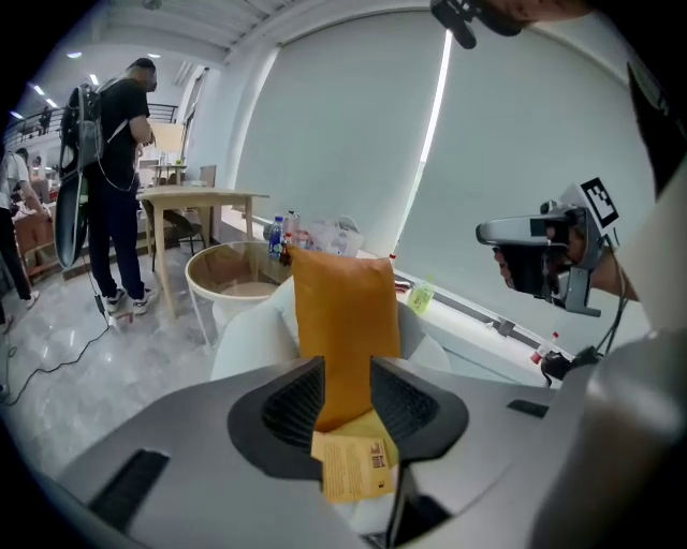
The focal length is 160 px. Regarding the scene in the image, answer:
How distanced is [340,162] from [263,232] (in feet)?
2.500

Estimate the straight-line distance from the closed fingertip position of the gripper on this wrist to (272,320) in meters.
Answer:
0.368

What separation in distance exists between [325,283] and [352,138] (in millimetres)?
989

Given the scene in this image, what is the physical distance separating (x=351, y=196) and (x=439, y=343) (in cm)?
97.8

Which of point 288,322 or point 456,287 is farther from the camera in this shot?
point 456,287

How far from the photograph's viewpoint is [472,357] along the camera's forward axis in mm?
631

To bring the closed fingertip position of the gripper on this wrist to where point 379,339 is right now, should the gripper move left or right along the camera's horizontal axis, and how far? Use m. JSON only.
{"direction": "right", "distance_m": 0.092}

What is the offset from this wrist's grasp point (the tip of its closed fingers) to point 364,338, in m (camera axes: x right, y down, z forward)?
(0.042, 0.120, 0.316)

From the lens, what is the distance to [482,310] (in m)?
0.797

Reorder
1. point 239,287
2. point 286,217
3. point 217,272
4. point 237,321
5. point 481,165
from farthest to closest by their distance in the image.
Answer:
point 286,217, point 239,287, point 217,272, point 481,165, point 237,321

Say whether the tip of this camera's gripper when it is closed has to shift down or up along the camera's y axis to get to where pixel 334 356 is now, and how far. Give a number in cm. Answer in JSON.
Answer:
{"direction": "down", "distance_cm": 14.6}

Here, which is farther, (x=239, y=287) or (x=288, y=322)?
(x=239, y=287)

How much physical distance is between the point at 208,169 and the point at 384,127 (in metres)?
2.089

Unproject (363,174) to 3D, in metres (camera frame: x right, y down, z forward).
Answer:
(0.105, -0.613, 0.889)

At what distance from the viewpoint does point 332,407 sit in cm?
36.3

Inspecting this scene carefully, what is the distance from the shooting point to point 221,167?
1.304 metres

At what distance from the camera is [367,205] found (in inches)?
37.09

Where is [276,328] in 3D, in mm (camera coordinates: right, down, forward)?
(-185, 143, 401)

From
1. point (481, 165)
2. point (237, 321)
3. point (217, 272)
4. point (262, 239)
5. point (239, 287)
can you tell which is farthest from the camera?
point (262, 239)

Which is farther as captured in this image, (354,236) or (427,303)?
(354,236)

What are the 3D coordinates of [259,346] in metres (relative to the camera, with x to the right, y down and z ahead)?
(-0.209, 0.174, 0.346)

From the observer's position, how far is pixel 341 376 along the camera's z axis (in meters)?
0.379

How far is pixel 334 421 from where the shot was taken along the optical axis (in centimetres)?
36.8

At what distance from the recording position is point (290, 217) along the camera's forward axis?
995mm

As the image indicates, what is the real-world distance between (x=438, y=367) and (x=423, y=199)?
81.4cm

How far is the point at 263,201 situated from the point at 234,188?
58.7 cm

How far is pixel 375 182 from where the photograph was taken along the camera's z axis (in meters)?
0.874
